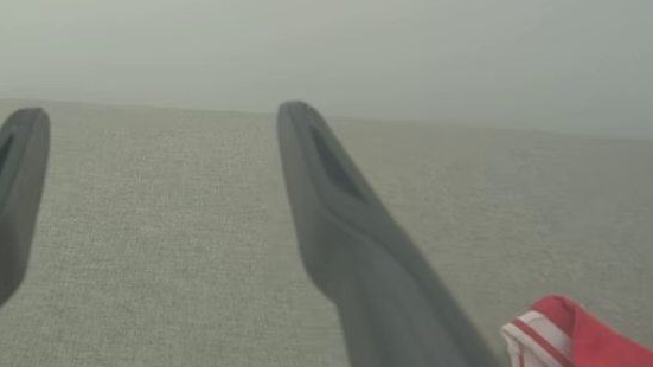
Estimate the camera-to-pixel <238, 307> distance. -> The depth is 12.5 inches.
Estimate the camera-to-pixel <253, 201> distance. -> The depth is 15.7 inches.
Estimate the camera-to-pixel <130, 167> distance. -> The depth is 16.3 inches.
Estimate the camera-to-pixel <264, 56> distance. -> The depth is 27.7 inches.
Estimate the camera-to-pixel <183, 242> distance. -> The depth is 13.8 inches.
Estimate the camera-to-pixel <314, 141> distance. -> The depth is 3.8 inches.
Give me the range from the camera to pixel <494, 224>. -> It's about 16.5 inches away.
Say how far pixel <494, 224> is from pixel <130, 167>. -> Estimated: 9.8 inches.
